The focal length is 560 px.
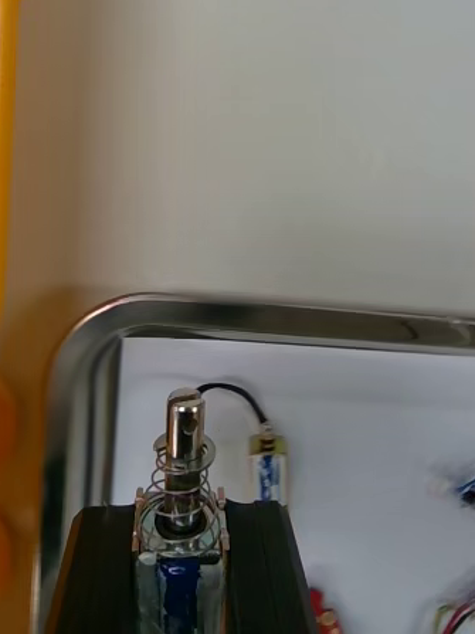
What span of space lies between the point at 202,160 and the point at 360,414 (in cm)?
12.7

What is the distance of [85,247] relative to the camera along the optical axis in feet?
0.710

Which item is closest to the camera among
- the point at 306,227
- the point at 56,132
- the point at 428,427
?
the point at 56,132

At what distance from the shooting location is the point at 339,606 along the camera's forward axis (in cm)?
27.4

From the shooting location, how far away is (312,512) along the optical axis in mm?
260

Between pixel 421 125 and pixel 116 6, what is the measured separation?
12.8 cm

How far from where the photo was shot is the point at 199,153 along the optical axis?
0.701 ft

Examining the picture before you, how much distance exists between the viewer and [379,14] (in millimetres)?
210

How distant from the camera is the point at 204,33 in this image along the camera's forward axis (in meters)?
0.202

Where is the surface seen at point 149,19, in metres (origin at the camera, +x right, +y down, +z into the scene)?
(-0.033, -0.113, 0.198)

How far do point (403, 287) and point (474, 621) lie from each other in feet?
0.545

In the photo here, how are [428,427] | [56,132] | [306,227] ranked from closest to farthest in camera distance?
[56,132]
[306,227]
[428,427]

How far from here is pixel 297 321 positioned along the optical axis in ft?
0.674

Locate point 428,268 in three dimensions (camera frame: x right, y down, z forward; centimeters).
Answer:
(7.9, -2.1, 23.9)

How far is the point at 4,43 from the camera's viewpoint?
135 millimetres

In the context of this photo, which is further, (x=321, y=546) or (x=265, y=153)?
(x=321, y=546)

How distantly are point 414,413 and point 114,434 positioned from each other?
0.129m

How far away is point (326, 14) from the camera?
0.207 m

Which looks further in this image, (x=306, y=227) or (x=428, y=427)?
(x=428, y=427)

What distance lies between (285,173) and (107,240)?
2.99 inches

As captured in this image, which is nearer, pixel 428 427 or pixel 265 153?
pixel 265 153

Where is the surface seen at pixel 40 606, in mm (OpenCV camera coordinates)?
(-82, 119, 235)

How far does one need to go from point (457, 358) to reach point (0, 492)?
0.203m
